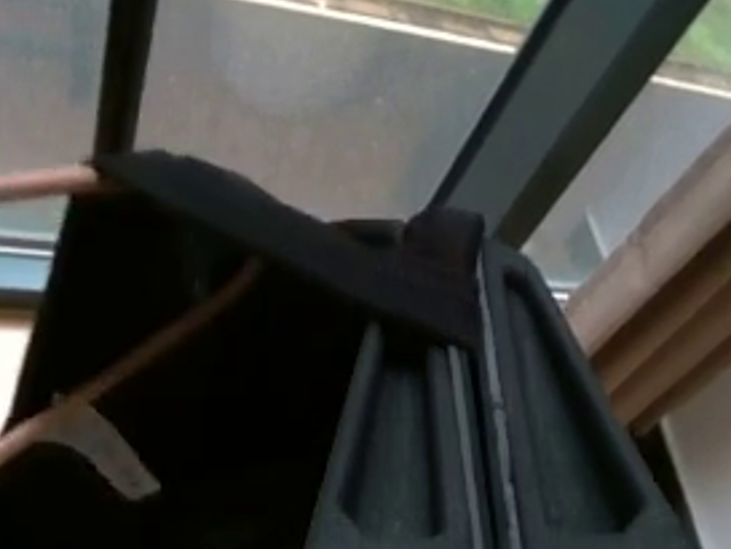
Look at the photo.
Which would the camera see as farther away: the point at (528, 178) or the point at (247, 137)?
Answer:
the point at (247, 137)
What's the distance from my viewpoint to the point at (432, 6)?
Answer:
108.8 centimetres
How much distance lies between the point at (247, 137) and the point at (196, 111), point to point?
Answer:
8.7 centimetres
